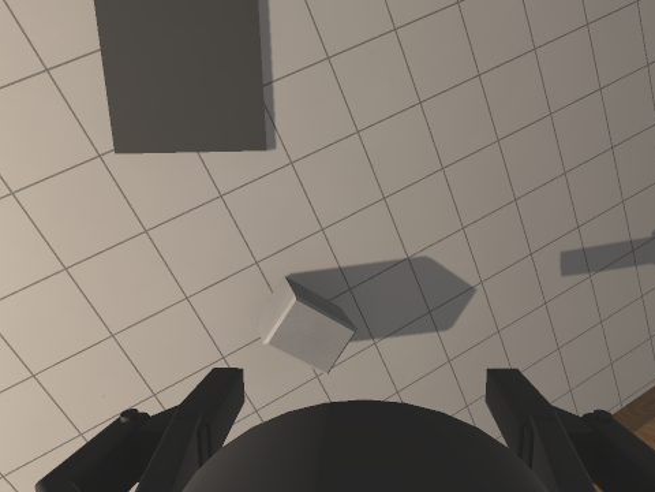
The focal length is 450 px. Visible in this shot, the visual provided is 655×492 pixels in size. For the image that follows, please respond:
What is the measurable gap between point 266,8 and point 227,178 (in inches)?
3.08

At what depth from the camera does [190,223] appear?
22.0 cm

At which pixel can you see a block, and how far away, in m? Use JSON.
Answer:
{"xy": [304, 325], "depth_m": 0.210}

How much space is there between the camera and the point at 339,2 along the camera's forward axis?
0.700 feet

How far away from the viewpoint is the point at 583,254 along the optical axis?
284 millimetres

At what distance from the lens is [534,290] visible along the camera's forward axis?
0.28m

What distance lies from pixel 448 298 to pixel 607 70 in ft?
0.54

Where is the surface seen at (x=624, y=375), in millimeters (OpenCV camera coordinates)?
(218, 95, 319)

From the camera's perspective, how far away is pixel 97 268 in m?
0.21

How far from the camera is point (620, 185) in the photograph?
279 mm

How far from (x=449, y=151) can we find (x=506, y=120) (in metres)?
0.04

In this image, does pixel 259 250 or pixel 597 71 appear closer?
pixel 259 250

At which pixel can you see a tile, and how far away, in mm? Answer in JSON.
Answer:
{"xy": [183, 75], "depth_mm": 203}

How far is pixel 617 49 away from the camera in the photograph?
0.841 ft

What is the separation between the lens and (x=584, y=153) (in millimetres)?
267

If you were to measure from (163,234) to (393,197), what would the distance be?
0.383 feet

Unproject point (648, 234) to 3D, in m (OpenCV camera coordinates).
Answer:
(0.219, -0.008, 0.295)
